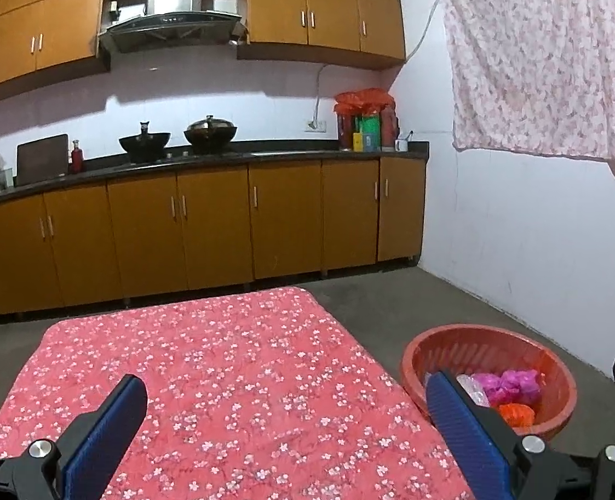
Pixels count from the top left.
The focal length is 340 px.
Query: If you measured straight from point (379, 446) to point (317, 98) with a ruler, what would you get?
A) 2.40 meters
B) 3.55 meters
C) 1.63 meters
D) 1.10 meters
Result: A) 2.40 meters
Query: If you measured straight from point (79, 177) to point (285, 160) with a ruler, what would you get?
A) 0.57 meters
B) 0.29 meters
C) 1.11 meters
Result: C) 1.11 meters
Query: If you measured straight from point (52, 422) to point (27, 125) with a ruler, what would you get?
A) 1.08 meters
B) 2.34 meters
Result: B) 2.34 meters
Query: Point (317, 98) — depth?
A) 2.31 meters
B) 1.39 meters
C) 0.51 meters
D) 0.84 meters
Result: A) 2.31 meters
